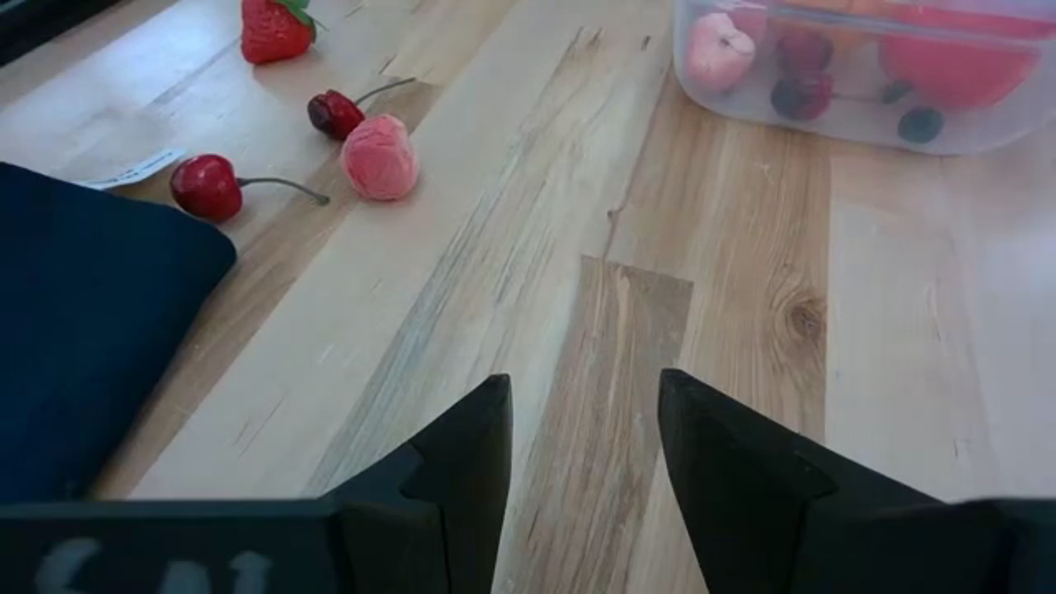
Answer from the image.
- A tool is carried from the pink ball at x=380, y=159 straight over to the white tag at x=122, y=179. Does it head left or right in the picture?
1. right
2. left
- 2.
- If this photo were printed and then turned round through a half circle, which side would the strawberry at x=291, y=35 be on, right or left?
1. left
2. right
- 2.
- Sweeping a ruler's edge bottom-to-top across the picture, which object does it meet first, the strawberry at x=291, y=35 or the white tag at x=122, y=179?
1. the white tag
2. the strawberry
- 1.
- Scanning the photo from top to bottom, which of the strawberry at x=291, y=35 or the pink ball would you reach last?
1. the strawberry
2. the pink ball
- 2.
- From the camera's view, the space between the pink ball and the white tag at x=122, y=179 lies on which side of the white tag at x=122, y=179, right or left?
1. left
2. right
- 2.
- To look directly at the navy cloth at x=116, y=264, should a person facing the camera head-on turn right or left?
1. left
2. right
- 2.
